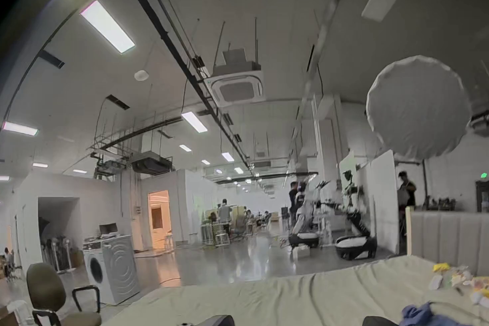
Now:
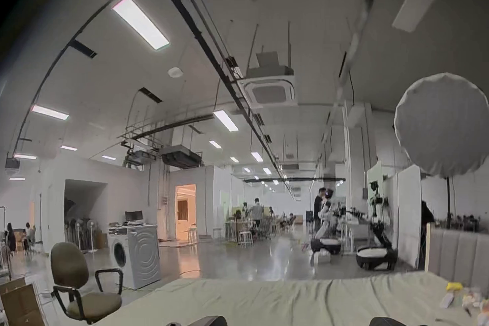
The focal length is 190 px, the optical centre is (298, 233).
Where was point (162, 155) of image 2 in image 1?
[132, 163]
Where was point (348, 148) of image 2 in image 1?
[319, 141]
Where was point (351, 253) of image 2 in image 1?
[330, 244]
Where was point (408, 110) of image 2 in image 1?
[380, 94]
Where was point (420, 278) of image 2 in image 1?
[405, 262]
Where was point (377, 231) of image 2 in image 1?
[355, 221]
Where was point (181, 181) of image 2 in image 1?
[153, 188]
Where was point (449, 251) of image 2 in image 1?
[431, 232]
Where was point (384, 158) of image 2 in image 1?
[355, 148]
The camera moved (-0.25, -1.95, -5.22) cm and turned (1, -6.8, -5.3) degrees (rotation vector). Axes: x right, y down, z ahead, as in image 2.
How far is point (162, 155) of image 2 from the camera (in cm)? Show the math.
Match in image 1: (132, 163)
Lens distortion: too large to triangulate
Estimated depth ~ 544.3 cm
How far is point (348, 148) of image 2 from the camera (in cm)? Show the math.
Match in image 1: (319, 141)
Lens distortion: too large to triangulate
Estimated depth ~ 610.9 cm
